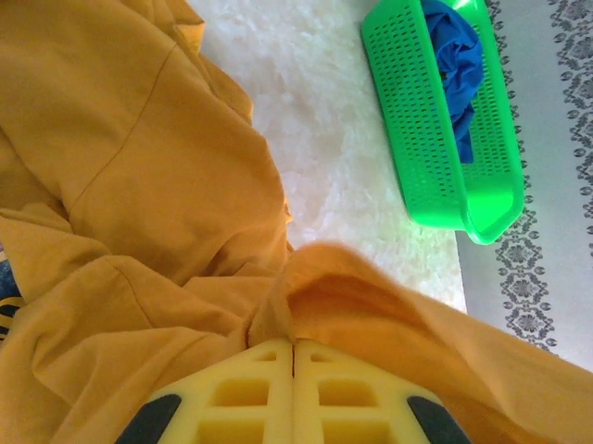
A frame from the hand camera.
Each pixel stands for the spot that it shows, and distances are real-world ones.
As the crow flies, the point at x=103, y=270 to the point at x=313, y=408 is 16.7 centimeters.
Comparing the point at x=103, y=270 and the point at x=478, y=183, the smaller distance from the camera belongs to the point at x=103, y=270.
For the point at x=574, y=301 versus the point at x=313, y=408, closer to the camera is the point at x=313, y=408.
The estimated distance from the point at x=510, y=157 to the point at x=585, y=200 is 12.3 centimeters.
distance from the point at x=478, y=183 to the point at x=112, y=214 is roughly 59.6 centimeters
